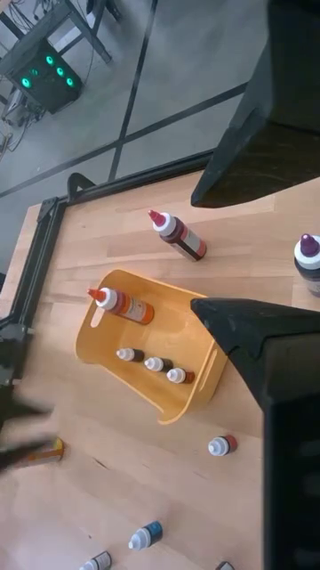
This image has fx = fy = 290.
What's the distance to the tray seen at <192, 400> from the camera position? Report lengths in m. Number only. 0.301
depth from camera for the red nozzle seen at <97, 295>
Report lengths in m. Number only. 0.379
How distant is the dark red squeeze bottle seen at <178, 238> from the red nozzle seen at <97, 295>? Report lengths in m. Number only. 0.130
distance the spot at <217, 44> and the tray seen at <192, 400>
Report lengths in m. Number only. 2.371
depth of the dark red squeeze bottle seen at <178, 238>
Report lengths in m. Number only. 0.383
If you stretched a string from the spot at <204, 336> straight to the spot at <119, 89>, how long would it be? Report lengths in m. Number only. 2.813
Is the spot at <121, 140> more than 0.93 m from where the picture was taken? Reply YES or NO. YES.
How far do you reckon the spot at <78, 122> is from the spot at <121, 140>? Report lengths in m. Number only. 0.895
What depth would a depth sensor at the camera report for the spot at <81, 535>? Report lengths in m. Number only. 0.403
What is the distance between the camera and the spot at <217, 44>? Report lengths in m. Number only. 1.896
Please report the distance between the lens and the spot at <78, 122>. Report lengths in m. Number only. 2.832
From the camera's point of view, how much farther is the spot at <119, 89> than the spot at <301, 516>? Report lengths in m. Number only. 2.480
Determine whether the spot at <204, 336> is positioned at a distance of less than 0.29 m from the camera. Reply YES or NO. NO.
